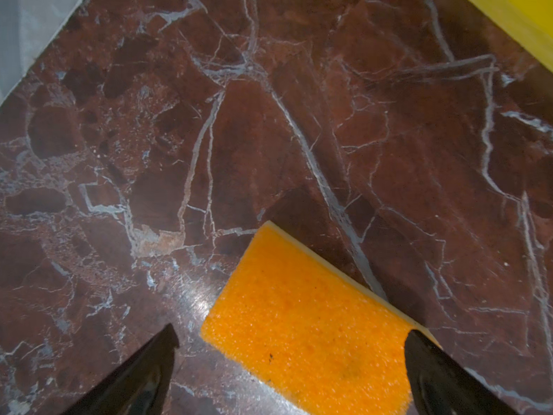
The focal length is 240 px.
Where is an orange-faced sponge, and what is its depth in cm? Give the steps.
Position in the image: (295, 321)
Opposite edges: (281, 394), (357, 284)
Size in pixels = √((357 − 281)² + (394 − 284)²) = 134 px
Physical size ≈ 7.2 cm
Depth = focal length × physical size / size in pixels = 240 × 7.2 / 134 = 12.9 cm
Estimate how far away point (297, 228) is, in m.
0.149
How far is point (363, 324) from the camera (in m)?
0.131
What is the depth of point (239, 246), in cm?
15.0
